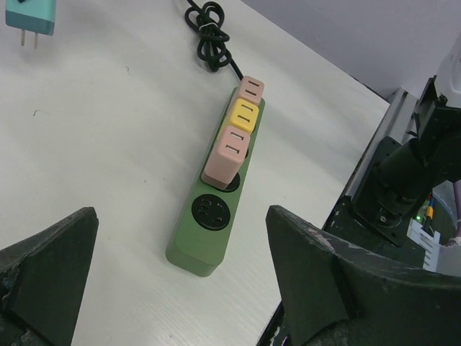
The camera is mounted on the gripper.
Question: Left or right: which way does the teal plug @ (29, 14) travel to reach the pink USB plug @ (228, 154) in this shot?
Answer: right

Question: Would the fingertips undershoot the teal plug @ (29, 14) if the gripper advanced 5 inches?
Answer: yes

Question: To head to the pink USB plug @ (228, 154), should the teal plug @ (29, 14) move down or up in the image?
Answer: down

